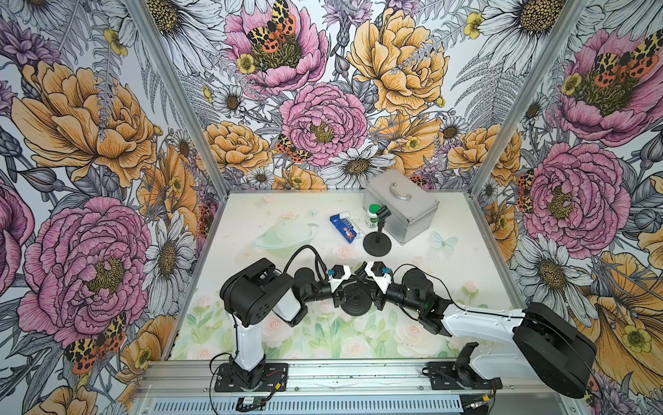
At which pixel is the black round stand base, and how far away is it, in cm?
(371, 246), 103.4 cm
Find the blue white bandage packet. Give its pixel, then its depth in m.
(342, 221), 1.079 m
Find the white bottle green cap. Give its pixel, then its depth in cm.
(371, 221), 107.1 cm
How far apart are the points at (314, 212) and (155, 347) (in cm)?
71.0
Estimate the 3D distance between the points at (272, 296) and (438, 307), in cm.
41.0
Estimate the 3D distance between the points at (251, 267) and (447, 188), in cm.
104.0
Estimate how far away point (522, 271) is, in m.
0.960
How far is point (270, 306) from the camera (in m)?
0.538
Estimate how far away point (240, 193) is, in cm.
126.8
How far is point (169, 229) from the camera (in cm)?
87.6
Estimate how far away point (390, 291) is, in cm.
72.2
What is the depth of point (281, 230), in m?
1.106
